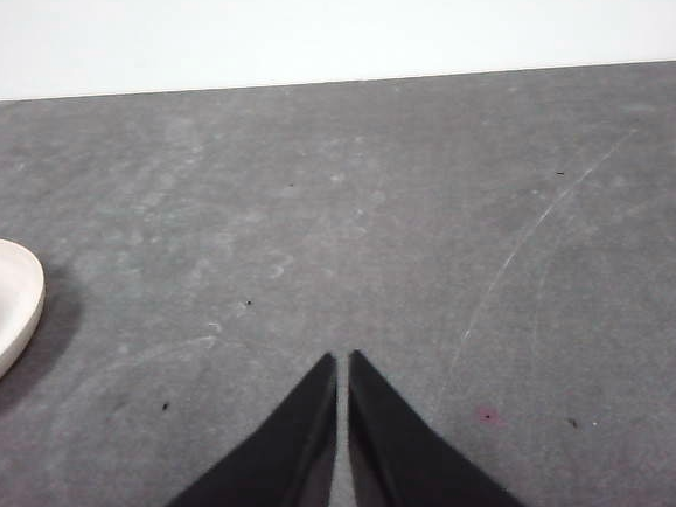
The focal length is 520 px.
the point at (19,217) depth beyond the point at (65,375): 0.158 m
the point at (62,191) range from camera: 0.489 m
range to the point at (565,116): 0.544 m
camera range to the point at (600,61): 0.663 m
